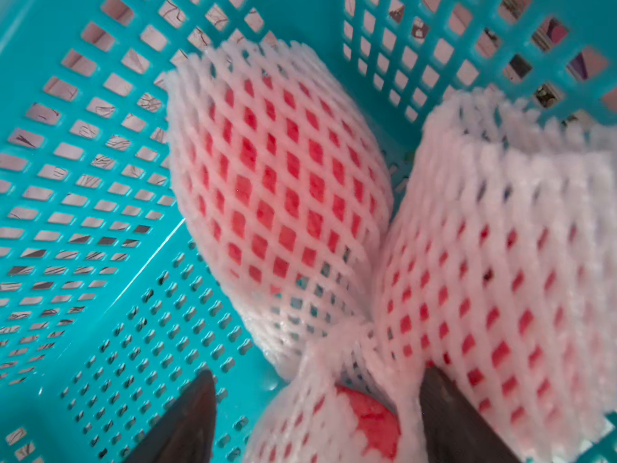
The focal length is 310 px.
> Distance from point (332, 308) to point (447, 400) (centimetres)? Leave out the unit.
4.5
> Which one is closer up, point (539, 334) or point (332, 308)?
point (539, 334)
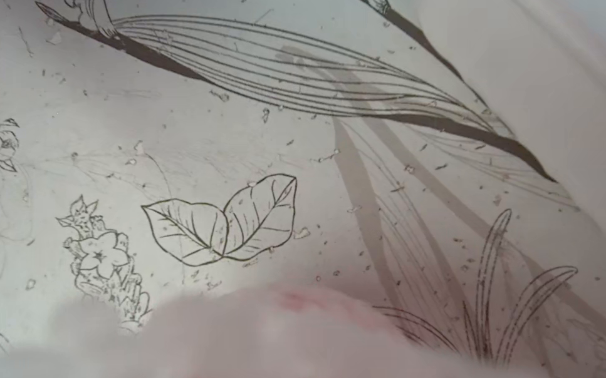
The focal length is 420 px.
> Distance from point (208, 266) to point (239, 122) (centimetres)? Leave out the unit.
6.1
> Which one is closer up, point (514, 124) or point (38, 61)?
point (514, 124)
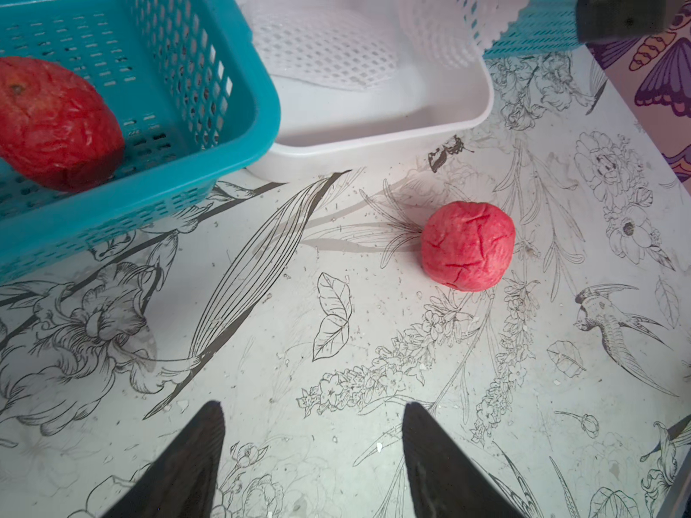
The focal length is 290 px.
> Distance from point (258, 153) to point (280, 277) (centimetres)? Leave out the unit.
11.4
> Which one is closer up, point (175, 162) or point (214, 344)?
point (175, 162)
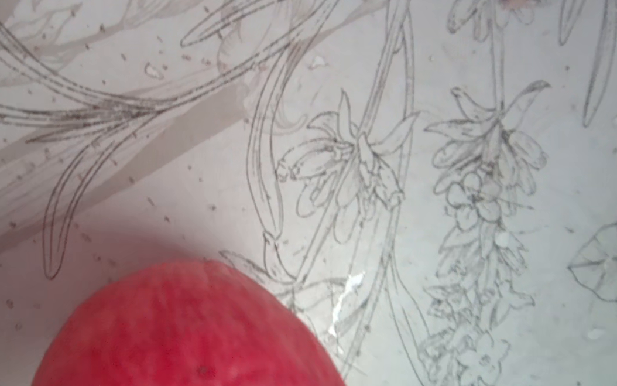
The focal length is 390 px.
> Distance from point (572, 74) to point (495, 150) (centimetres)? Leave out the unit.
3.8
> Which one is closer up, point (171, 131) or point (460, 232)?
point (171, 131)
